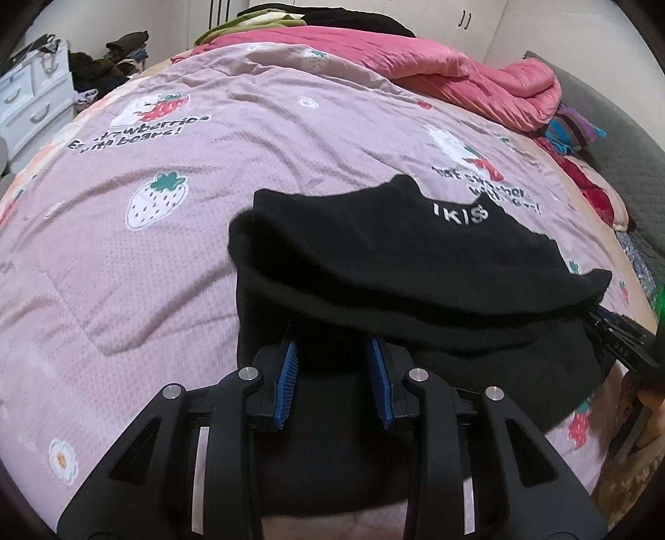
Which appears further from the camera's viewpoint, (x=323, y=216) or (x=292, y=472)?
(x=323, y=216)

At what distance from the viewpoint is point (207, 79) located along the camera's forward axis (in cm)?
35.4

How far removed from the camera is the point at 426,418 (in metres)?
0.057

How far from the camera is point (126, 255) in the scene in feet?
0.497

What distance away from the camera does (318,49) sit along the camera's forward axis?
0.492 meters

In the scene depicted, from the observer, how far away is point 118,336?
118 millimetres

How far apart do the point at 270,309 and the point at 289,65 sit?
0.540m

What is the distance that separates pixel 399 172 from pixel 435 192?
5.1cm

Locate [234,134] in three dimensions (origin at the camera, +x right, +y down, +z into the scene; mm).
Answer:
(-117, -155, 261)

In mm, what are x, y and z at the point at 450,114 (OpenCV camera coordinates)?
(309, -394, 535)

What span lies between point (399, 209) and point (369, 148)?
12.9cm

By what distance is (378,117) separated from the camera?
0.383 metres

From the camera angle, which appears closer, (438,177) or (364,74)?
(438,177)

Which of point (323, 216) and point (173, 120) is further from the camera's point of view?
point (173, 120)

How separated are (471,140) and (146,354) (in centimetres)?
62.8

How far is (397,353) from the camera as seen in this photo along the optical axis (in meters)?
0.092

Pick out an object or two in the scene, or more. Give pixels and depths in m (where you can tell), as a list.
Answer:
- small black garment [395,266]
- pink strawberry-print bedspread [166,258]: 0.158 m

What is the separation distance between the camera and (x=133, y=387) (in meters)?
0.104
